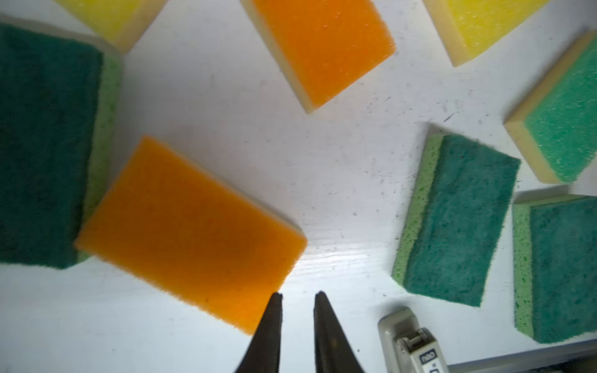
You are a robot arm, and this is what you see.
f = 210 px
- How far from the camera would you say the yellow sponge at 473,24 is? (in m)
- 0.151 m or so.
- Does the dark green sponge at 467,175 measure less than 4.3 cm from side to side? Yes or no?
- no
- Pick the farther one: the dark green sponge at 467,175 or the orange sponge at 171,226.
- The dark green sponge is more distant.
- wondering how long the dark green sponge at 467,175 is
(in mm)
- 112 mm.
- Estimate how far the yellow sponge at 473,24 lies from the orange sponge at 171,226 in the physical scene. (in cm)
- It comes to 23.8 cm.
